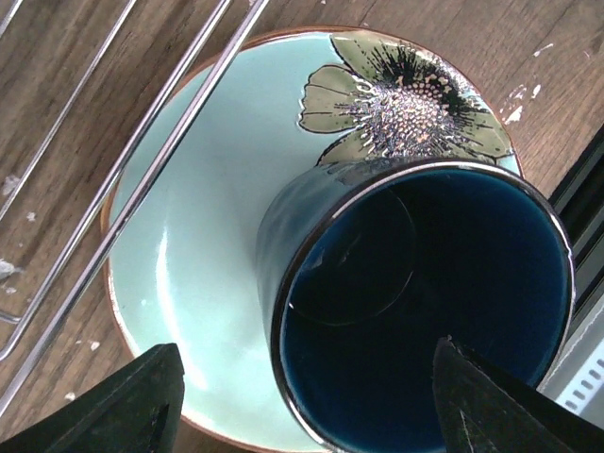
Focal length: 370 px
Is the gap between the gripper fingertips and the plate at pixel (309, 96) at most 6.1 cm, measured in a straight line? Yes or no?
no
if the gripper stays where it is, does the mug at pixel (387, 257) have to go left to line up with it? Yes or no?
yes
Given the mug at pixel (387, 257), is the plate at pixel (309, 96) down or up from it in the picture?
up
